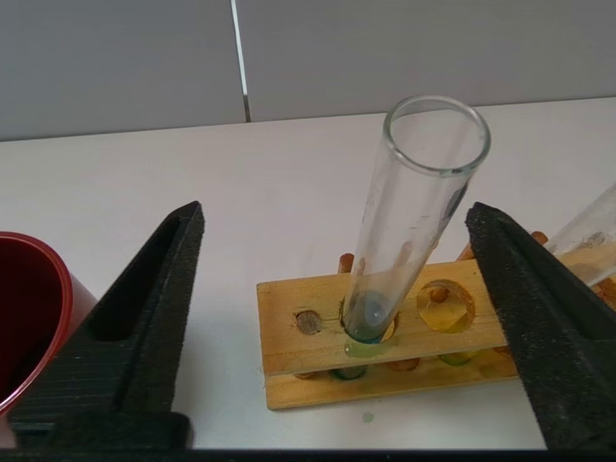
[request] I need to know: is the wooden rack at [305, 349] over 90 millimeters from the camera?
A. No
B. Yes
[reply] B.
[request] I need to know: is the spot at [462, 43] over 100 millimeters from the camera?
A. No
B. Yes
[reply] B.
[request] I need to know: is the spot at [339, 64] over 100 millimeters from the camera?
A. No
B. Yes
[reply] B.
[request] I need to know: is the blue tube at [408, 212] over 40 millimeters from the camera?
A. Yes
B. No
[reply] A.
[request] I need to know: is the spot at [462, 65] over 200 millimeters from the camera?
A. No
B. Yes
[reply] B.
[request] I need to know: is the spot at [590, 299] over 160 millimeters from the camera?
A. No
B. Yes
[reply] A.
